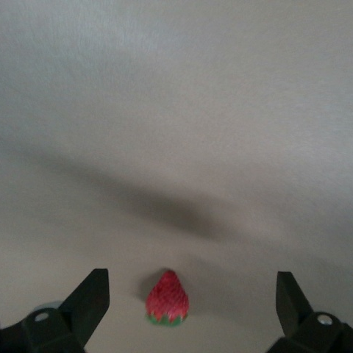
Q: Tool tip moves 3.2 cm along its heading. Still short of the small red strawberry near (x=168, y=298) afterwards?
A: yes
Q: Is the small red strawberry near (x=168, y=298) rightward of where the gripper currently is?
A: no
